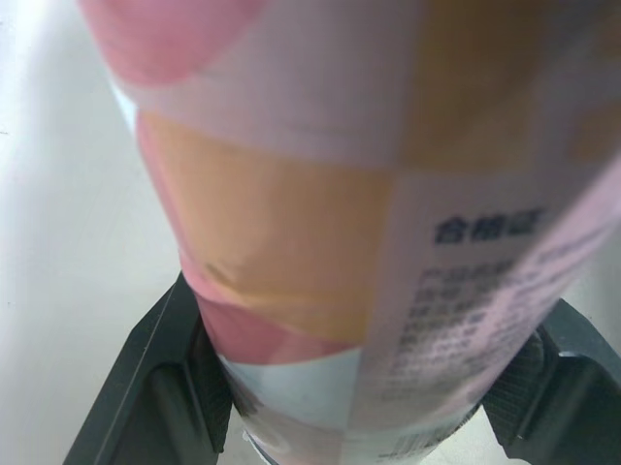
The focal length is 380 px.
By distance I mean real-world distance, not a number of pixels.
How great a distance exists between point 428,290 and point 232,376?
3.6 cm

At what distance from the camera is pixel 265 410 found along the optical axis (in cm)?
6.2

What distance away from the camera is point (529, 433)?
6.4 cm

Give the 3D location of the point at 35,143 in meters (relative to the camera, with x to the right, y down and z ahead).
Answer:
(-0.103, -0.033, 0.140)

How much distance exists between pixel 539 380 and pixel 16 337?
135 mm

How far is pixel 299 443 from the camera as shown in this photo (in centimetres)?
6.4

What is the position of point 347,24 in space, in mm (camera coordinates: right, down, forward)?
(3, -19, 34)

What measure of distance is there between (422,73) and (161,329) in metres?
0.054

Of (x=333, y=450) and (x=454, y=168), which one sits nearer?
(x=454, y=168)

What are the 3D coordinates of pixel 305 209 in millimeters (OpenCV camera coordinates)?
(-1, -3, 43)

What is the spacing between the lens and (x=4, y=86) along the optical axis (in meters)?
0.151

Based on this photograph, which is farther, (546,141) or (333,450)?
(333,450)

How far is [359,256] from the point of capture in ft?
0.151

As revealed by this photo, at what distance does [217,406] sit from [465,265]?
0.162ft

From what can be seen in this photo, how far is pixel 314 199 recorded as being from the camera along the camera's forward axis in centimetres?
4.3

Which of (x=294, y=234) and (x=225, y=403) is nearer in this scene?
(x=294, y=234)

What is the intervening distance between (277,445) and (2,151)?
147mm

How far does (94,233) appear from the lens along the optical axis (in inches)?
4.89

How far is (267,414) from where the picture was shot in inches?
2.46

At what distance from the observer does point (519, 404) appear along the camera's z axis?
0.207 ft

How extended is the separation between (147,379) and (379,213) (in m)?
0.043
